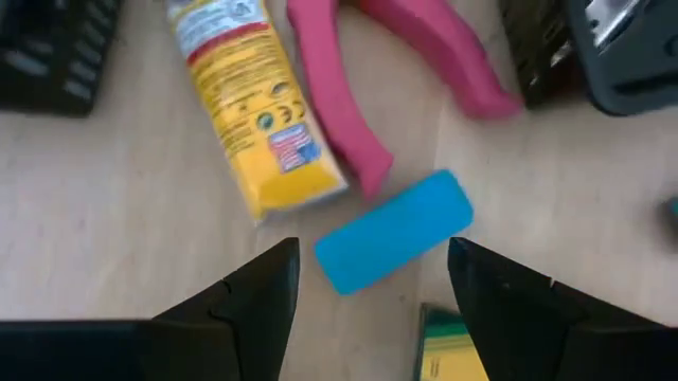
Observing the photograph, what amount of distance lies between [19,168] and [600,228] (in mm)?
228

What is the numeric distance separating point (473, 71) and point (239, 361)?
4.47 inches

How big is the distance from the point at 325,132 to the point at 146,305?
0.096 metres

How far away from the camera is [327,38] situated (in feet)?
0.398

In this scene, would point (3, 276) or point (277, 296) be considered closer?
point (277, 296)

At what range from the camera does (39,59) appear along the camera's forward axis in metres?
0.100

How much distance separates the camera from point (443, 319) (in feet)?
0.396

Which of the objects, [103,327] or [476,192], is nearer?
[103,327]

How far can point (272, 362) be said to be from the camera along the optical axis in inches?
3.14

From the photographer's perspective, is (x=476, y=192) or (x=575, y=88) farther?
(x=476, y=192)

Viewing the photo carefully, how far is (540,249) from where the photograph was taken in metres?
0.130

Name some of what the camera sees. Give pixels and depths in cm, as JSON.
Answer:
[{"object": "yellow block", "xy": [254, 106], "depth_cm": 11.4}]

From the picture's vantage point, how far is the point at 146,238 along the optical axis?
133 millimetres

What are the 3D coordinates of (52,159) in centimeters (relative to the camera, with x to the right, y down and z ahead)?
(-11.6, -1.3, 13.6)

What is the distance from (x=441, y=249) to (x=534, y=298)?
0.209 ft

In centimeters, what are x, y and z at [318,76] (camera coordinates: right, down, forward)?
(-0.9, -4.0, 12.0)

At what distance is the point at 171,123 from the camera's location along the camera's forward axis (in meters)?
0.136

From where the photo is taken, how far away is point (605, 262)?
0.423 feet
